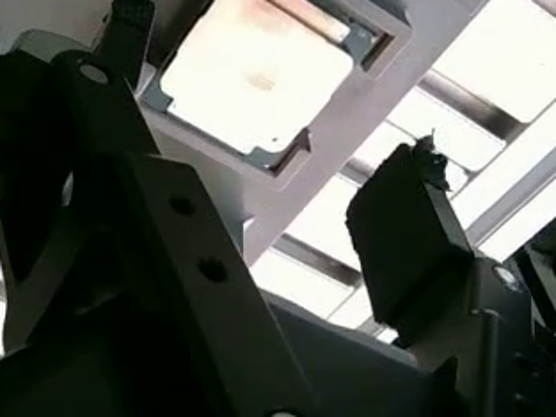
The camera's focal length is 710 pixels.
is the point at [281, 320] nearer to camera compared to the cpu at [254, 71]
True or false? True
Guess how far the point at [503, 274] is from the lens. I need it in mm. The camera is 126 millimetres from the point at [503, 274].
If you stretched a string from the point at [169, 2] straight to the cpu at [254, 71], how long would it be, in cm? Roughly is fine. approx 3 centimetres
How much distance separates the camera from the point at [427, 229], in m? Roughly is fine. The depth is 0.13 metres.
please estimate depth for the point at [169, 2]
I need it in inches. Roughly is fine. The camera is 8 inches from the point at [169, 2].
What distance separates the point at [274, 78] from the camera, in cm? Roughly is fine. Maybe 19 centimetres.
